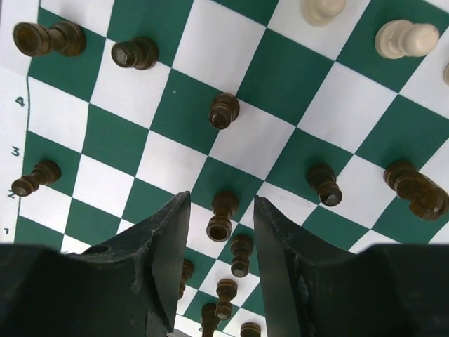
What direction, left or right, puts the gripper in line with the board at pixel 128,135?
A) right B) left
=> B)
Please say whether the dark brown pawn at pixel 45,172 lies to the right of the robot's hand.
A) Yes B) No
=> B)
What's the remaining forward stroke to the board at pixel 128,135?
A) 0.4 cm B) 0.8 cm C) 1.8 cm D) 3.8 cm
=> D)
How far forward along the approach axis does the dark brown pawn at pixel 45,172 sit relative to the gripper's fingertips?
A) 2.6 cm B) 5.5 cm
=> A)
